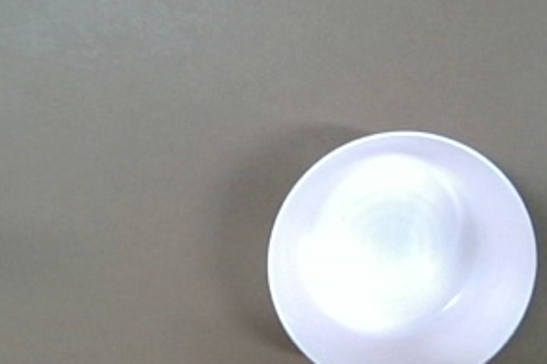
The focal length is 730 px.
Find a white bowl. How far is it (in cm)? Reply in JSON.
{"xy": [400, 246], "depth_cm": 36.4}
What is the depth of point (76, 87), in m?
0.359
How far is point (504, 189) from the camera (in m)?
0.343
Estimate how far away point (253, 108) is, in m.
0.361
